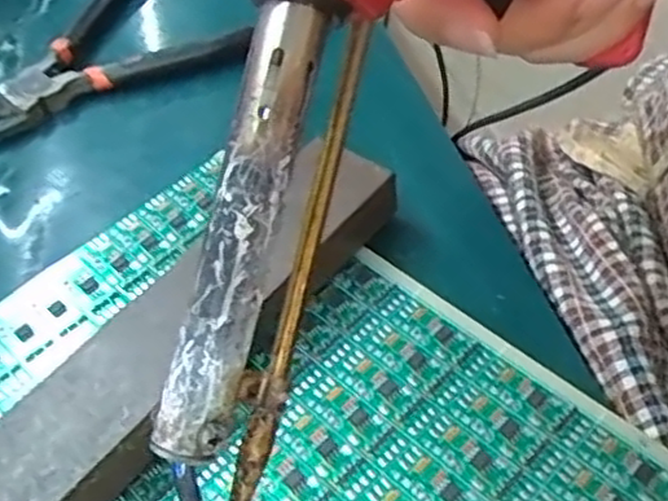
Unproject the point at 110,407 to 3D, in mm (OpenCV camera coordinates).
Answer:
(-57, 40, 195)

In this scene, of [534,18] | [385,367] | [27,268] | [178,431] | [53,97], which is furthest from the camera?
[53,97]

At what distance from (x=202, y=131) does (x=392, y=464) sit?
157mm

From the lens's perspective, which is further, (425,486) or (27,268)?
(27,268)

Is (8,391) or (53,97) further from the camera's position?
(53,97)

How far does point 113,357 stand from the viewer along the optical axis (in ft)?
0.672

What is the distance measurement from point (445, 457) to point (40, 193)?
17.6 cm

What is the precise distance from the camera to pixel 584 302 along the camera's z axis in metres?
0.270

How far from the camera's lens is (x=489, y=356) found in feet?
0.705

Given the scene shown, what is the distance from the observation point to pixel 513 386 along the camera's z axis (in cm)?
20.8

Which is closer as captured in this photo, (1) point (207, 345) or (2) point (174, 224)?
(1) point (207, 345)

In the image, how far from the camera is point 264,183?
0.445 ft

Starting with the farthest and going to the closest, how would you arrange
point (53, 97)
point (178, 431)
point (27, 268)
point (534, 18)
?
1. point (53, 97)
2. point (27, 268)
3. point (534, 18)
4. point (178, 431)

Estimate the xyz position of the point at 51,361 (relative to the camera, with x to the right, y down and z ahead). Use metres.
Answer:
(-0.085, 0.033, 0.230)

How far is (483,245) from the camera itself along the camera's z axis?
9.81 inches

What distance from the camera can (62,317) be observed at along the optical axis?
0.785ft

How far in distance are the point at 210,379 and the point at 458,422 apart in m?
0.091

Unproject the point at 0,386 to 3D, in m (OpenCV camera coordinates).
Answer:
(-0.098, 0.040, 0.226)

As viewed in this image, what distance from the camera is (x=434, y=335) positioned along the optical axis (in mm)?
221

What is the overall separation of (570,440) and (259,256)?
0.107 m

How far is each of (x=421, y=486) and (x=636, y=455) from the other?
0.181 feet

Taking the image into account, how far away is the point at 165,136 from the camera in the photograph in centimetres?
29.6
